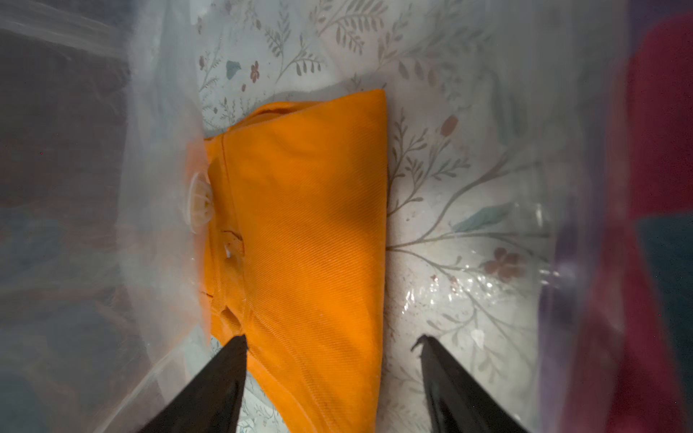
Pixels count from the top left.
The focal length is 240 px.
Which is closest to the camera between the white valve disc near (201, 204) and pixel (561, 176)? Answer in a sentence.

Between the white valve disc near (201, 204) and pixel (561, 176), the one more in the foreground is pixel (561, 176).

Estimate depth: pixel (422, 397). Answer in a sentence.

From the lens, pixel (422, 397) is about 15.0 cm away.

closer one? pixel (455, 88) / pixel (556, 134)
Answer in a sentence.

Of pixel (455, 88) and pixel (556, 134), the one in front from the camera's view is pixel (556, 134).

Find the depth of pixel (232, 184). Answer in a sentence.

The distance from the camera to pixel (232, 184) is 20.1 cm.

